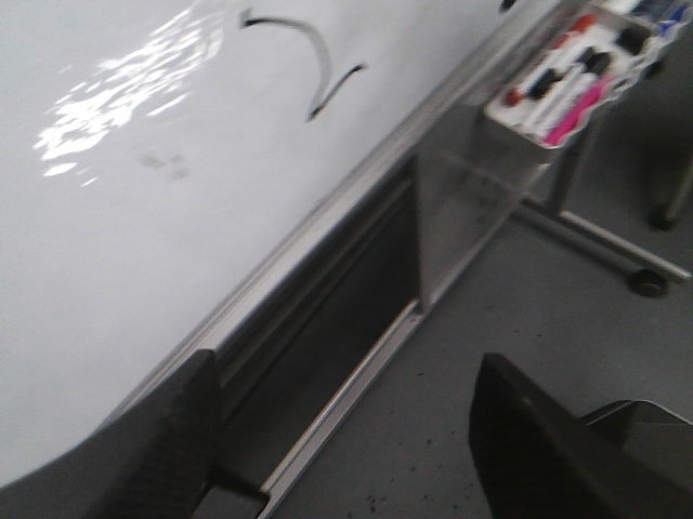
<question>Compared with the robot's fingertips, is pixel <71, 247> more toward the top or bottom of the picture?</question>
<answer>Top.</answer>
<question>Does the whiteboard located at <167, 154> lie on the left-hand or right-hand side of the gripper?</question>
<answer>Left.</answer>
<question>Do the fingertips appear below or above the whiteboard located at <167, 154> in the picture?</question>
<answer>Below.</answer>
